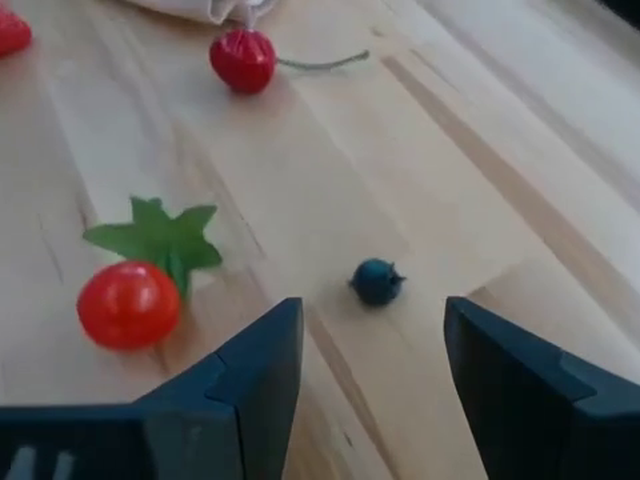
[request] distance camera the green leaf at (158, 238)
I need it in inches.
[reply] Depth: 5.4 inches.
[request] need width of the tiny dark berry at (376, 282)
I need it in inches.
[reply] It's about 0.6 inches across.
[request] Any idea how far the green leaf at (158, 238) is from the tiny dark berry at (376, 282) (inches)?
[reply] About 2.8 inches, straight-line.
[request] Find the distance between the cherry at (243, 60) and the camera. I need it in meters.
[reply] I'd say 0.168 meters.
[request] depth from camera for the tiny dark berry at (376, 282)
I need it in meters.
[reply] 0.137 meters from the camera.
